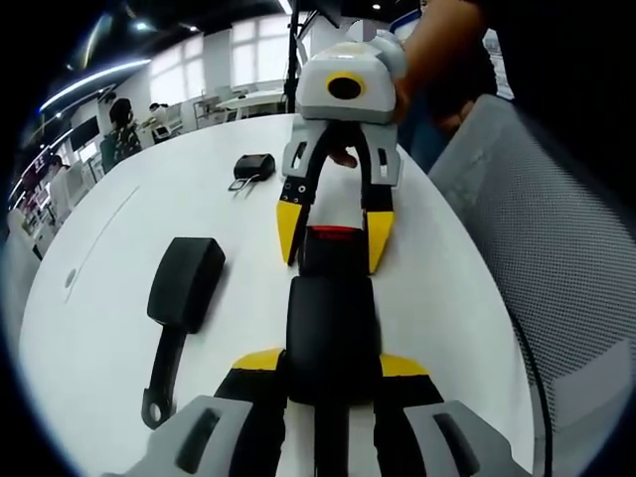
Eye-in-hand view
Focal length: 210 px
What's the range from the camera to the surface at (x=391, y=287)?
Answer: 0.158 meters
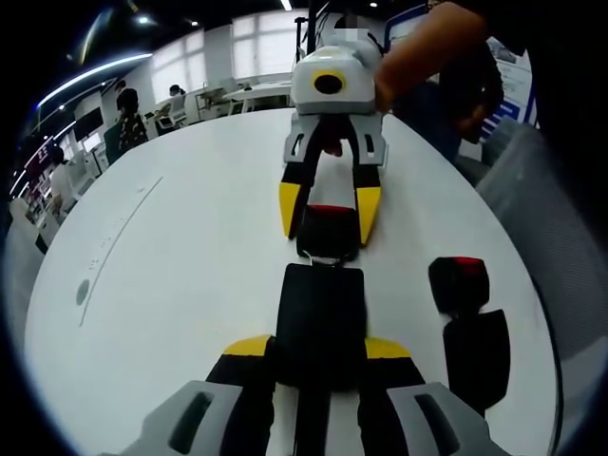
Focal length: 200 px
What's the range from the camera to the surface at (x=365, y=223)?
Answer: 0.161 meters
